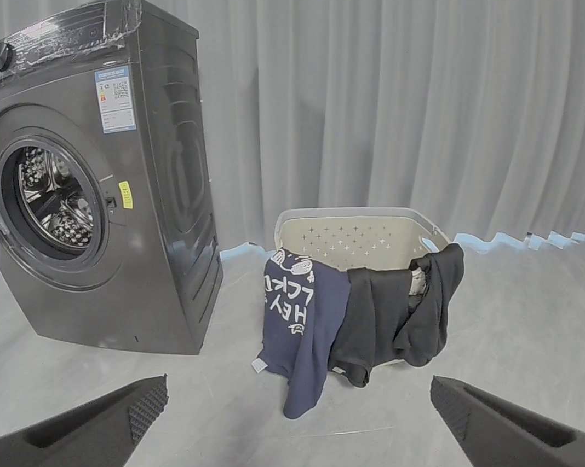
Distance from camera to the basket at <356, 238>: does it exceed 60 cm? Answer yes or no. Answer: Yes.
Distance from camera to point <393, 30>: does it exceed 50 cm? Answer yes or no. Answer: Yes.
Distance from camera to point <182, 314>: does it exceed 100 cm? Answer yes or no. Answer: No.
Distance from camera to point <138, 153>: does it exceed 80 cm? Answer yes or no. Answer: No.
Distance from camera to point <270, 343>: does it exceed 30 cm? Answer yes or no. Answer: Yes.
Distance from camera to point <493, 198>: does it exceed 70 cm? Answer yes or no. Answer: Yes.
